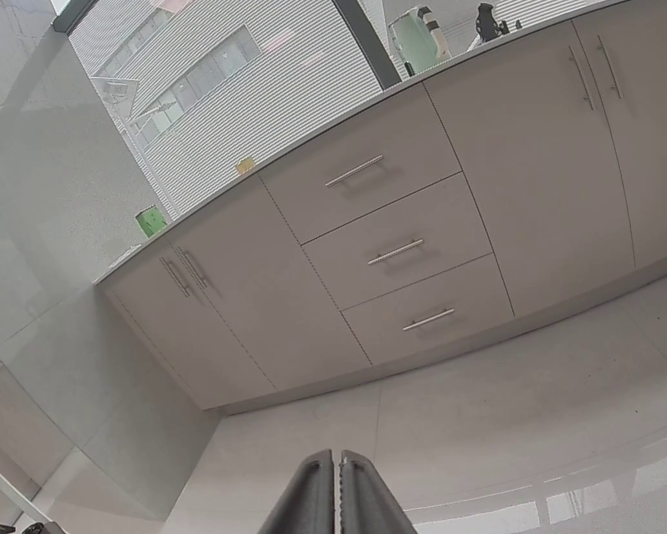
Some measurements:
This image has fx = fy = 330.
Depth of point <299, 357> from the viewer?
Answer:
Maybe 105.8 cm.
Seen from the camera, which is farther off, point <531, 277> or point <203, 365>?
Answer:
Point <203, 365>, by depth.
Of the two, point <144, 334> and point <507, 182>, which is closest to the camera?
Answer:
Point <507, 182>, by the look of it.
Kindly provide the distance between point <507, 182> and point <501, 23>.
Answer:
It comes to 68.2 cm.
